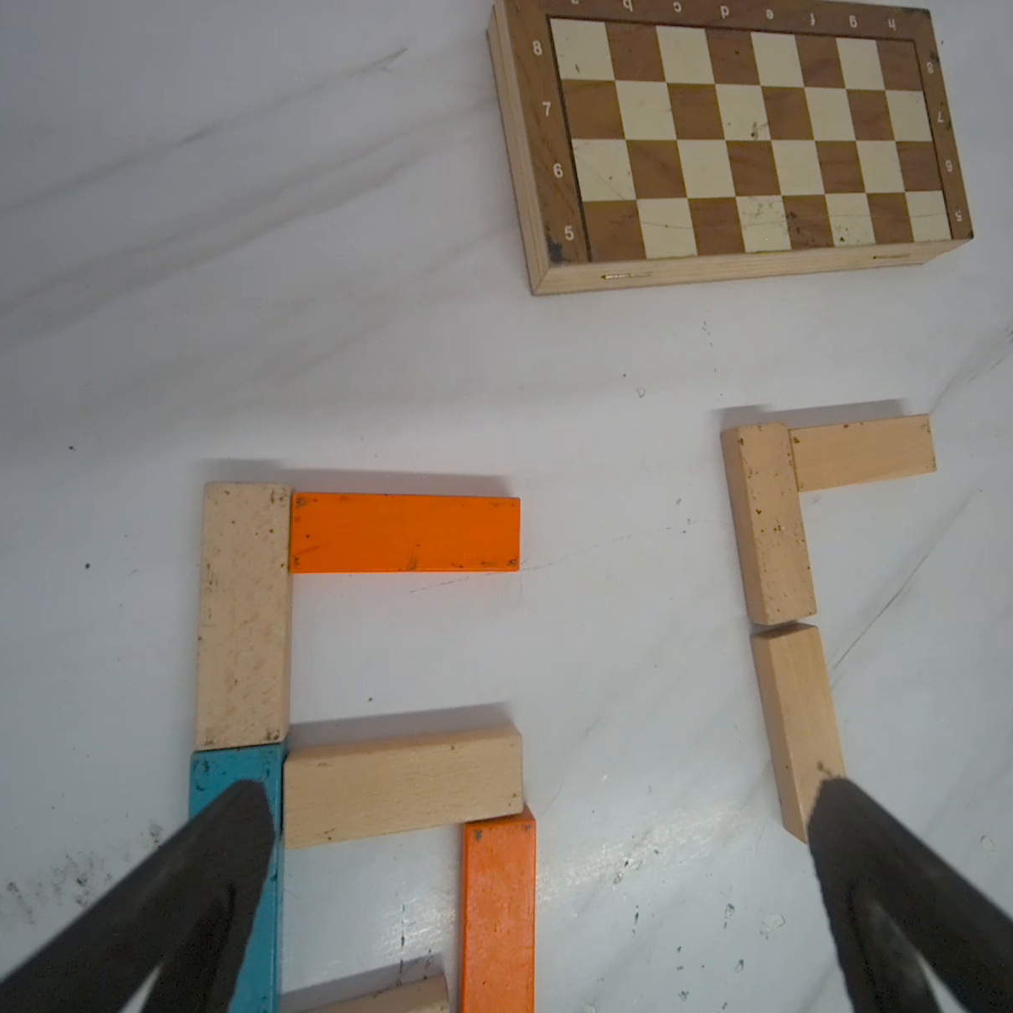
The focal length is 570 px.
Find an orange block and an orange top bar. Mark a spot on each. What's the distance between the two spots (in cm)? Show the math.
Orange block: at (357, 533), depth ≈ 22.1 cm
Orange top bar: at (497, 842), depth ≈ 22.4 cm
Difference across the image ≈ 12.7 cm
Depth difference = 22.4 - 22.1 = 0.3 cm
Distance = √(difference across the image² + depth difference²) = √(12.7² + 0.3²) = 12.7 cm
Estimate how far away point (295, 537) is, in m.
0.214
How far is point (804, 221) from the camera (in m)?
0.272
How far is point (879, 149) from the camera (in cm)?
28.9
